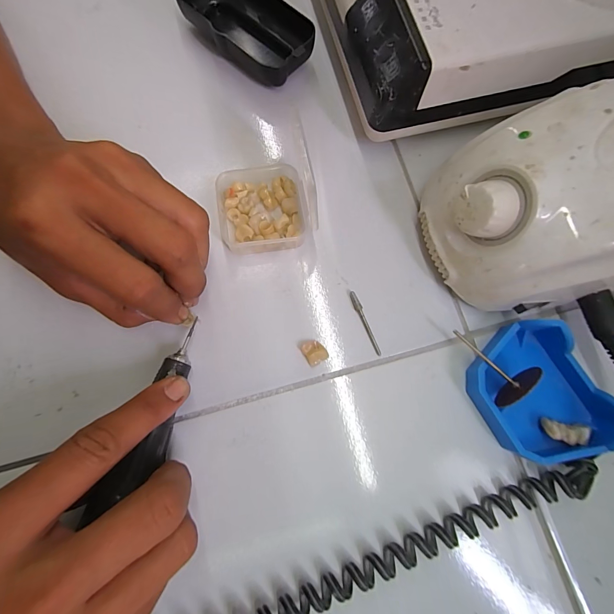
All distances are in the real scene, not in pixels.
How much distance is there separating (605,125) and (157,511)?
0.260m

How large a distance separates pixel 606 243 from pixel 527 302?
0.046 m

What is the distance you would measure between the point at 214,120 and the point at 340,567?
0.316 meters

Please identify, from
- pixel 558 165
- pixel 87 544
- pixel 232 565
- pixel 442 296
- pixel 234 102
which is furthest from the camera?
pixel 234 102

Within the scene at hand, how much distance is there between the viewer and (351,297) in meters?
0.214

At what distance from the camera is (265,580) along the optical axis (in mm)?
179

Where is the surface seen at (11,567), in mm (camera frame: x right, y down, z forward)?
(-99, 87, 110)

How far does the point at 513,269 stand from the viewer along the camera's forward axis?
0.169 m

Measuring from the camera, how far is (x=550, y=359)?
0.204 metres

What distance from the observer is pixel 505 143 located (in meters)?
0.169

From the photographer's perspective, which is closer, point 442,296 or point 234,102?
point 442,296

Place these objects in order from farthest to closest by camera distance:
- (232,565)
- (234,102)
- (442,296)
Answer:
(234,102), (442,296), (232,565)

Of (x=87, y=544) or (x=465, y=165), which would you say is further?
(x=465, y=165)

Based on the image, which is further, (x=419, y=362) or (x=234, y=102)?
(x=234, y=102)

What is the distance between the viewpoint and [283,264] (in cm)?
22.0

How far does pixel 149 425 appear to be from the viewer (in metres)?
0.161

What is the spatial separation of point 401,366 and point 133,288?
15.7cm

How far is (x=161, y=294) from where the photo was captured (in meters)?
0.163

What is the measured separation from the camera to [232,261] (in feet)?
0.726

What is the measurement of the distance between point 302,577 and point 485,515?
105mm

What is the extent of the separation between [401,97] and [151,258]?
0.164 meters

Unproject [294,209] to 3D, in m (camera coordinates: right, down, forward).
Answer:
(-0.009, -0.066, 0.221)

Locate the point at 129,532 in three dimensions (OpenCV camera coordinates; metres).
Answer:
(-0.068, 0.086, 0.126)
